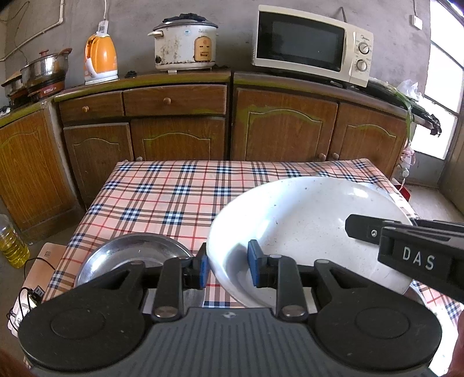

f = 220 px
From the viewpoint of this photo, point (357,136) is 71.1 cm away.
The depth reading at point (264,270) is 10.3 cm.
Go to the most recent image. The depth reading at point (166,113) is 68.0 cm.
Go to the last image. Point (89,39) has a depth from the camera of 56.3 cm.
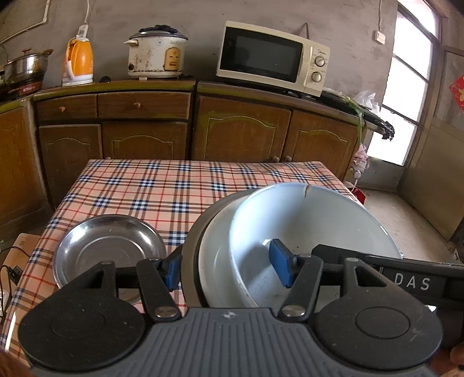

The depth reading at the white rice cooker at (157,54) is 71.0 cm.
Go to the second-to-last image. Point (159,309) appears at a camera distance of 6.1 cm.
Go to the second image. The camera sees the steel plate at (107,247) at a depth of 35.5 cm.
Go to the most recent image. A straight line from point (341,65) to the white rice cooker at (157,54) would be 111.6 cm long.
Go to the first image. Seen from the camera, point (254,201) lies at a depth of 18.7 cm.
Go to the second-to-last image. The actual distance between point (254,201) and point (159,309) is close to 13.7 cm.
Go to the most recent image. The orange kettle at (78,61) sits 62.4 cm from the camera.
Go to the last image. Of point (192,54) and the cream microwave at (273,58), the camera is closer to the cream microwave at (273,58).
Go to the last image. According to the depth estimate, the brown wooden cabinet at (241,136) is 81.8 cm from the camera.
